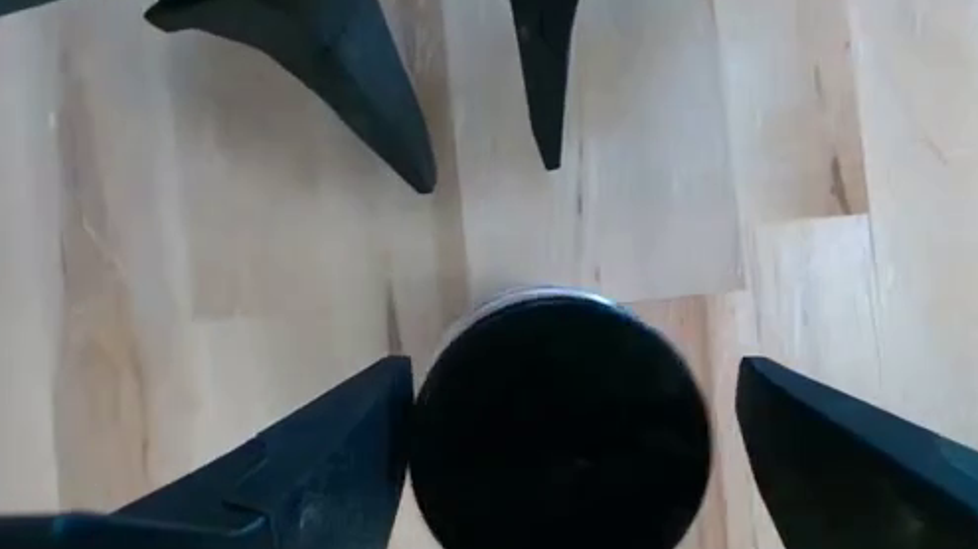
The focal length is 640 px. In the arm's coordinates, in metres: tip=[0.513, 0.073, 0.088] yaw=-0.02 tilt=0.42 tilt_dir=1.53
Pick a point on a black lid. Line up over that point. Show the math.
Black lid: at (562, 447)
Spot straight below the gripper: (577, 382)
Gap right in the image: about -0.003 m
Gap up in the image: about -0.011 m
Image right, in the arm's axes = (cos(yaw), sin(yaw)) = (cos(-0.02), sin(-0.02)) = (1.000, -0.020)
Image up, in the arm's axes = (-sin(yaw), cos(yaw)) = (0.020, 1.000)
Move = gap right * image right + gap up * image up = -0.003 * (1.000, -0.020) + (-0.011) * (0.020, 1.000) = (-0.003, -0.011) m
Target = tip + move = (0.513, 0.073) + (-0.003, -0.011) = (0.510, 0.062) m
Distance to move = sqrt((-0.003)^2 + (-0.011)^2) = 0.011 m
Lined up before moving (within 0.02 m)? 0.011 < 0.02, so yes
